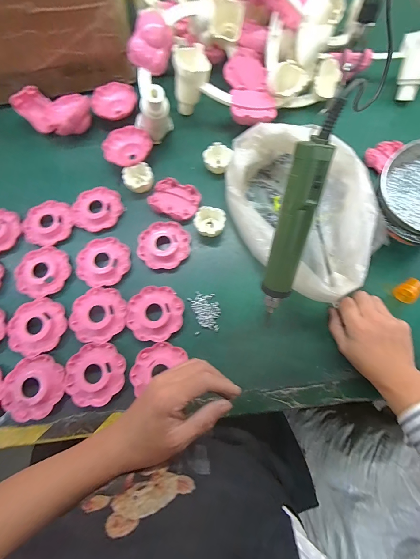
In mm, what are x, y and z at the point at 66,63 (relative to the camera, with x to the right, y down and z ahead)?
(-272, -408, 484)

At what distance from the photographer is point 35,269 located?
0.424 meters

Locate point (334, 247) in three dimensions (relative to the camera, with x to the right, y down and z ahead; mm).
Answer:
(187, -48, 385)

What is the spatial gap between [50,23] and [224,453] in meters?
0.690

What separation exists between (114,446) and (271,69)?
60.7cm

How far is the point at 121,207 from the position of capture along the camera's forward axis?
1.513 ft

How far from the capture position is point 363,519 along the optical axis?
57.6cm

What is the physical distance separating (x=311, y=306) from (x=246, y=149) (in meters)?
0.276

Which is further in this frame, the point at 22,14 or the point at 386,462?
the point at 386,462

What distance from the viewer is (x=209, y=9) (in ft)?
1.479

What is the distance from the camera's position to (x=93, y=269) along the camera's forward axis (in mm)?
421

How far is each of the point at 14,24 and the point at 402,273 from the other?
74.5cm

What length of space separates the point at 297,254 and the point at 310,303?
0.119 m

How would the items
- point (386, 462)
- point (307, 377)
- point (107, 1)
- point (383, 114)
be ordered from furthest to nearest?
1. point (386, 462)
2. point (383, 114)
3. point (107, 1)
4. point (307, 377)

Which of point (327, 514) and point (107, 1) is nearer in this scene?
point (107, 1)

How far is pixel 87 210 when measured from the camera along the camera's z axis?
45.5cm

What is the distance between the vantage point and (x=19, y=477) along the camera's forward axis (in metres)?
0.265

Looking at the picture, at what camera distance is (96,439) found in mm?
262

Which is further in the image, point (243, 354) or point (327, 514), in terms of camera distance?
point (327, 514)

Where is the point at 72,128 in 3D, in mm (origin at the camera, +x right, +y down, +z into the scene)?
(-255, -281, 475)

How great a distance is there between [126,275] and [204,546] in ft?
1.115

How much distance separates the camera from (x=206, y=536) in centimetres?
18.2

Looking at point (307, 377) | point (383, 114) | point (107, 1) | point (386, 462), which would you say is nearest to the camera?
point (307, 377)
